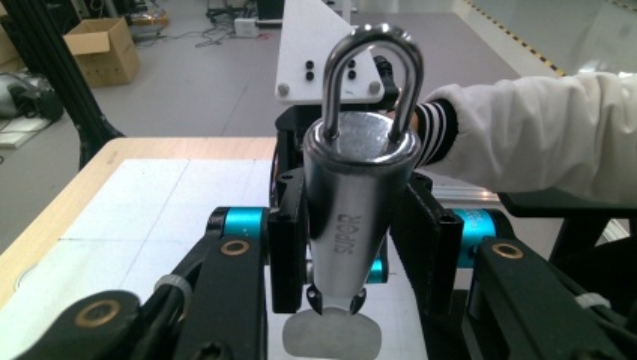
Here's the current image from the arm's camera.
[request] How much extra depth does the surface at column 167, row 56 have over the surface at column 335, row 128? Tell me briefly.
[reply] 8.7 feet more distance.
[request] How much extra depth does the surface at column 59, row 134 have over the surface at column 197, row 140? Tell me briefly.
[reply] 3.8 feet more distance.
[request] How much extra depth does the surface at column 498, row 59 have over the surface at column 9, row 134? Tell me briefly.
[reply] 2.5 feet more distance.
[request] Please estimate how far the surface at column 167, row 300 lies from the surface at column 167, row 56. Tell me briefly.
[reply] Approximately 10.2 feet.
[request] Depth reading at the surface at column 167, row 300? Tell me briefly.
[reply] Somewhere near 0.2 feet.
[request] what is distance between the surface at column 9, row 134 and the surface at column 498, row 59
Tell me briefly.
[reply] About 10.7 feet.
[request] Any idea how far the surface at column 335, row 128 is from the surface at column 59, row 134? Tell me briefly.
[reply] It comes to 7.6 feet.
